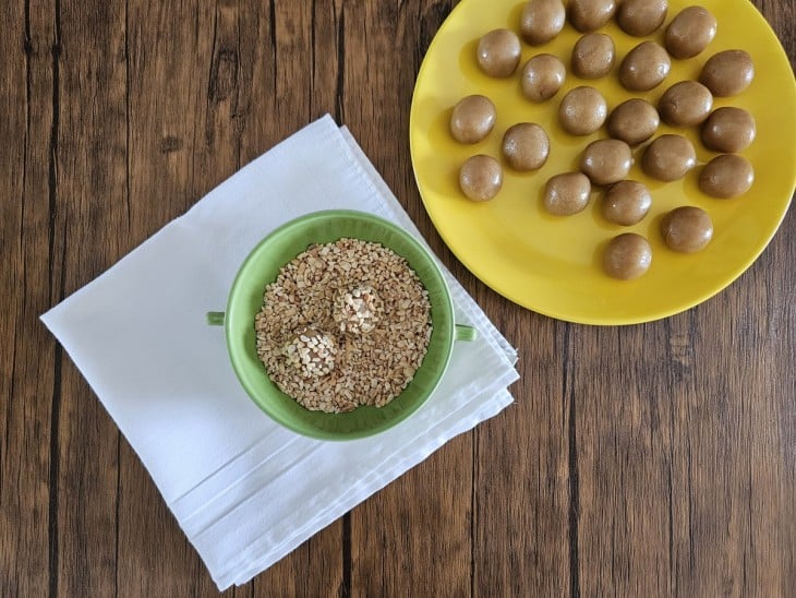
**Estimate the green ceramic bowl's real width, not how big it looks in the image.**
Approx. 12.3 centimetres

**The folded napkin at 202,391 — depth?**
Approx. 59.3 centimetres

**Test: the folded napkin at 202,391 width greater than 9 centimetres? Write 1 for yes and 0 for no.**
1

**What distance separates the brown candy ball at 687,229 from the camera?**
Approx. 57.8 centimetres

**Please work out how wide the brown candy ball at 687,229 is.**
Approx. 2.9 centimetres

